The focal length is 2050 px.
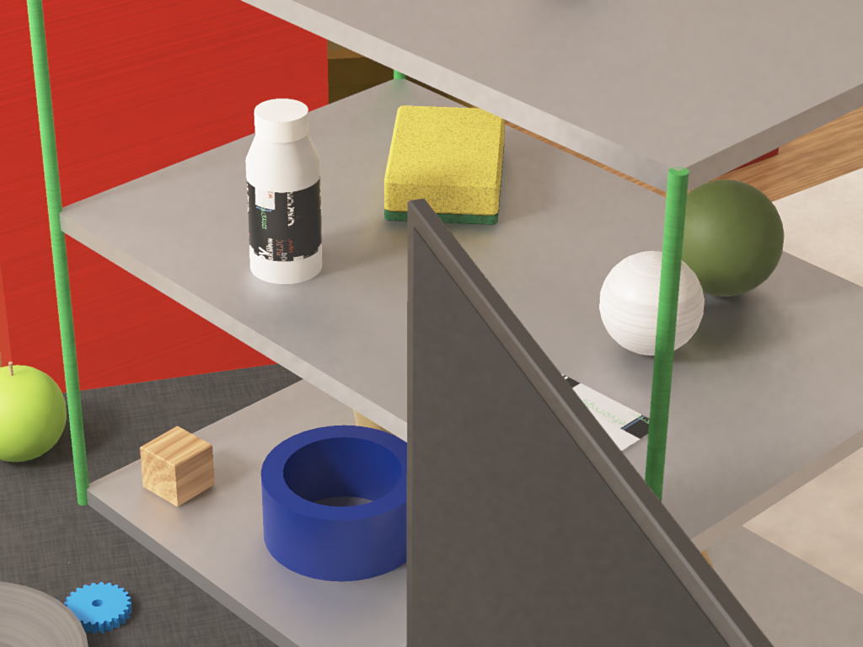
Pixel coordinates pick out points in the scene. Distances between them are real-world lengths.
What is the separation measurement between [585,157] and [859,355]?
267.0 centimetres

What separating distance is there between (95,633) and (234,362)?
163.5 cm

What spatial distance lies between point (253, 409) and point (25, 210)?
3.930ft

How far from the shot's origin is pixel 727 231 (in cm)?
114.1

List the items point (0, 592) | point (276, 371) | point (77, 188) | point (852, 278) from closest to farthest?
point (0, 592) → point (276, 371) → point (852, 278) → point (77, 188)

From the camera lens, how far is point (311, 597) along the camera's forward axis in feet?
4.19

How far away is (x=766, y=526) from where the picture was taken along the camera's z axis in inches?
53.75

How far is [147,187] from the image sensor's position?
1293 millimetres

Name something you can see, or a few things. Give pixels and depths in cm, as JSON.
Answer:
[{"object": "ball", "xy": [640, 302], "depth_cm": 109.4}]

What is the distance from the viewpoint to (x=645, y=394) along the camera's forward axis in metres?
1.10

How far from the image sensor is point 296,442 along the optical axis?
133.8cm

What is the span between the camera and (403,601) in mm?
1276

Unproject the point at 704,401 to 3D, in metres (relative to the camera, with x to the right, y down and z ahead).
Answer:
(0.145, 0.041, 1.091)

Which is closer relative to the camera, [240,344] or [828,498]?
[828,498]

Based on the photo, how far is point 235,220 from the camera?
1257 mm

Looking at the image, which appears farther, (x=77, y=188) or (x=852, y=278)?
(x=77, y=188)

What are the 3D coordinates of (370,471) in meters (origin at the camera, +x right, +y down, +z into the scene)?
(-0.040, 0.097, 1.353)

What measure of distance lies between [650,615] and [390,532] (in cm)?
58.0
